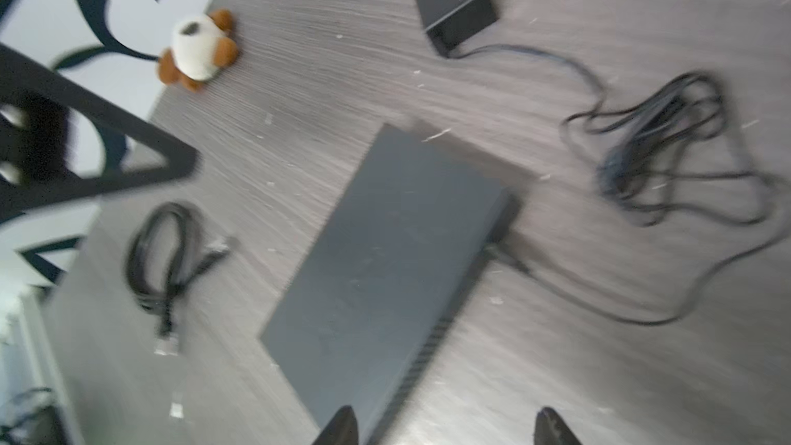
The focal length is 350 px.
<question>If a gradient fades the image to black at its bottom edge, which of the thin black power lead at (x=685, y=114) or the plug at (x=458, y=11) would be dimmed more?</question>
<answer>the thin black power lead</answer>
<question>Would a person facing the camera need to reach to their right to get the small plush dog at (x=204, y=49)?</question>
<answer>yes</answer>
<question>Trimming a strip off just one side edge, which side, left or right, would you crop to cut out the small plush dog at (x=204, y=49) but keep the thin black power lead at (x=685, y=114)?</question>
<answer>left</answer>
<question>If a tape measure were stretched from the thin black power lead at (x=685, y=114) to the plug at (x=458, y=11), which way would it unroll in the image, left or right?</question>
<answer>left</answer>
